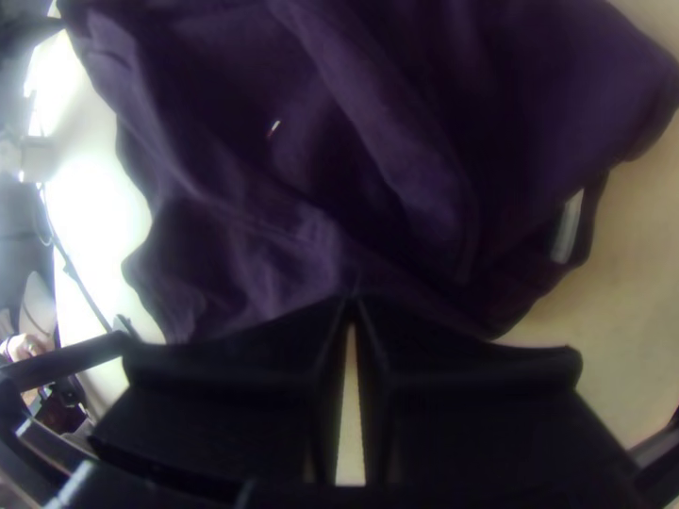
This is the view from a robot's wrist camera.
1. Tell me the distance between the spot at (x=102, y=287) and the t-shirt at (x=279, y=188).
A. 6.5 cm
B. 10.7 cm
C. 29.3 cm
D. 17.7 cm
C.
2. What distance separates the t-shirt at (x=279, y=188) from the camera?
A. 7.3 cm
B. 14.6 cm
B.
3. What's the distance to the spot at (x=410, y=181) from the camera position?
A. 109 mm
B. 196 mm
A.
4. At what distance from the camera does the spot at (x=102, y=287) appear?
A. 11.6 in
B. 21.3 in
A.
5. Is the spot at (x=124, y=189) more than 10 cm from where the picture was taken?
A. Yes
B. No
A.
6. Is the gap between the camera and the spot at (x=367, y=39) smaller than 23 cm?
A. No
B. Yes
B.
